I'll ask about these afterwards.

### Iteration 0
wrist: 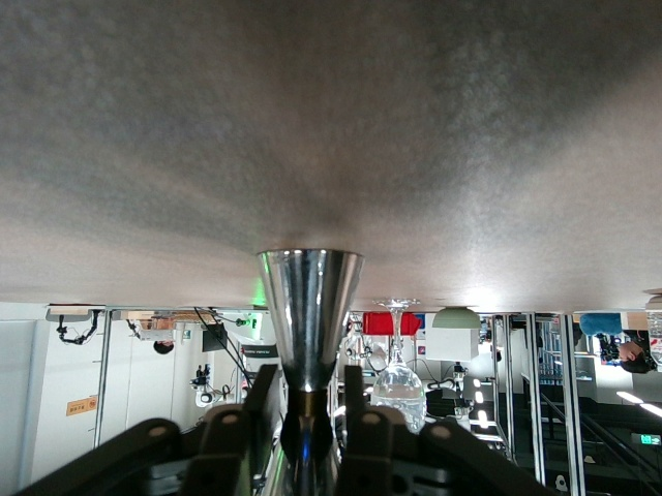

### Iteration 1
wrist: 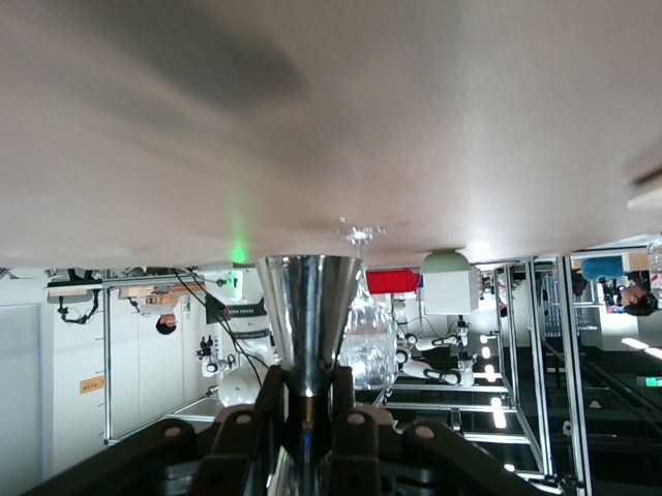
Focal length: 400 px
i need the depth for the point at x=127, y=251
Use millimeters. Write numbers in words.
Six hundred eight millimetres

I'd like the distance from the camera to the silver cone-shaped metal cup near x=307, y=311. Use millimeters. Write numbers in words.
One hundred thirty-three millimetres

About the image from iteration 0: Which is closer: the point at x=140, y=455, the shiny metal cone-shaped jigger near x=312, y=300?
The point at x=140, y=455

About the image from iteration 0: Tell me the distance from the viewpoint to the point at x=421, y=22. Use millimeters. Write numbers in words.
Thirty-three millimetres

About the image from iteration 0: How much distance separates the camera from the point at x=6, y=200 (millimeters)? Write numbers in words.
Eighty millimetres

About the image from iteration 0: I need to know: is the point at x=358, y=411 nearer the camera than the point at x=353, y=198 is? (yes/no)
No

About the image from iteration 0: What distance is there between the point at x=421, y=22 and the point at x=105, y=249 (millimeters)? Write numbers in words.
One hundred forty-four millimetres

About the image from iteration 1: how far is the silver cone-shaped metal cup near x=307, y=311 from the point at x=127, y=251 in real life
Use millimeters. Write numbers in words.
Five hundred sixty-five millimetres

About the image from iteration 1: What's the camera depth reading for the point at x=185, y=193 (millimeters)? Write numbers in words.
Two hundred seventy-two millimetres

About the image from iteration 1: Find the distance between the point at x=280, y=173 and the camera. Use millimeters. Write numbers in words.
Two hundred thirty-six millimetres

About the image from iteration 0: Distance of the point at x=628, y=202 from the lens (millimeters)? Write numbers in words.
Seventy-seven millimetres

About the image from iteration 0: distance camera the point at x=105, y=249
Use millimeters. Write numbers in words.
One hundred forty-four millimetres

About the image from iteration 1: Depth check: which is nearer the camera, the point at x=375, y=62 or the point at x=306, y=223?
The point at x=375, y=62

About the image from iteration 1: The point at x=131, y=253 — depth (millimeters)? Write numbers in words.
Six hundred forty-seven millimetres

